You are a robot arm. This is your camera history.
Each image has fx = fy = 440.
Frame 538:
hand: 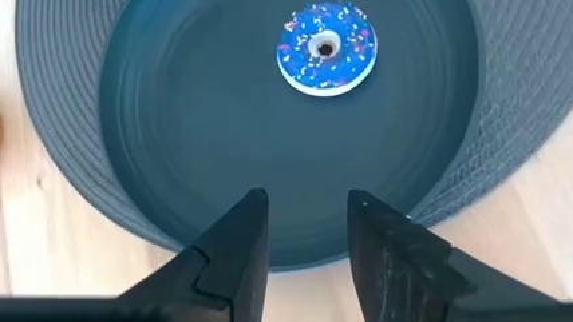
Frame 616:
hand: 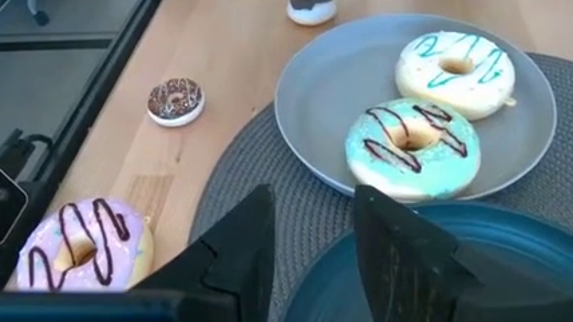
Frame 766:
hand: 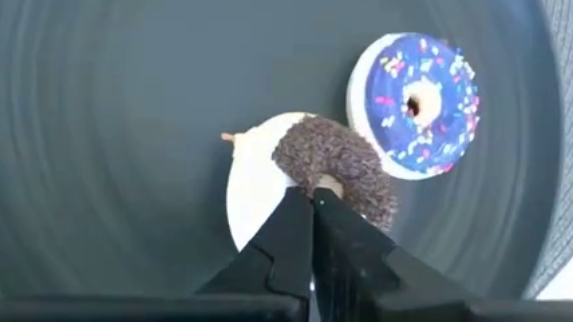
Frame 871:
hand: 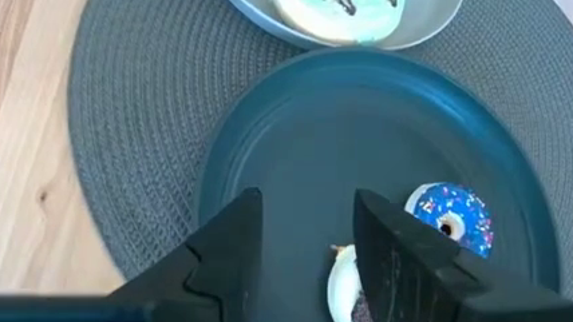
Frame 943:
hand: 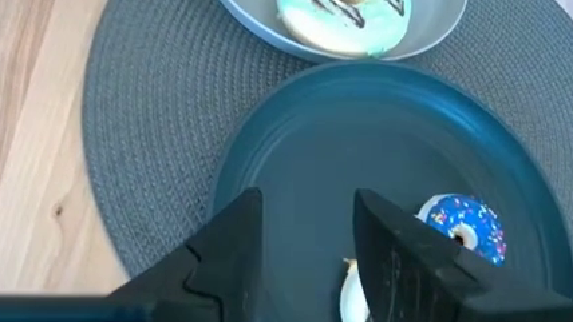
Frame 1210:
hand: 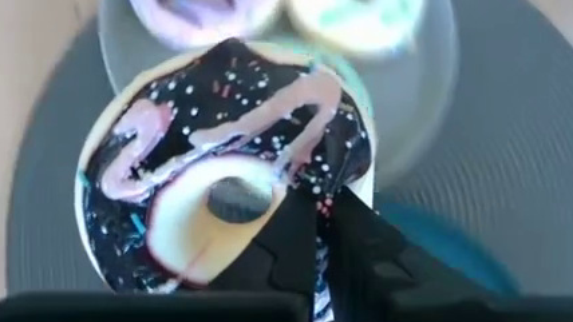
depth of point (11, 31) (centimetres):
23
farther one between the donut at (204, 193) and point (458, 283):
donut at (204, 193)
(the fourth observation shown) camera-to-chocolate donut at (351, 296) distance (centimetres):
21
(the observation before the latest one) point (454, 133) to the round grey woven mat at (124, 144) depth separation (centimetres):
4
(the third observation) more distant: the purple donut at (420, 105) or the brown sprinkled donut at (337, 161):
purple donut
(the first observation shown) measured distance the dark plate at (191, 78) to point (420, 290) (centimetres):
21
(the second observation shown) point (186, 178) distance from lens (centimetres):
33
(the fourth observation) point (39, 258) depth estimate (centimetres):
19
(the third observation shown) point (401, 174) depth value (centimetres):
14
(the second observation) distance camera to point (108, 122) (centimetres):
38
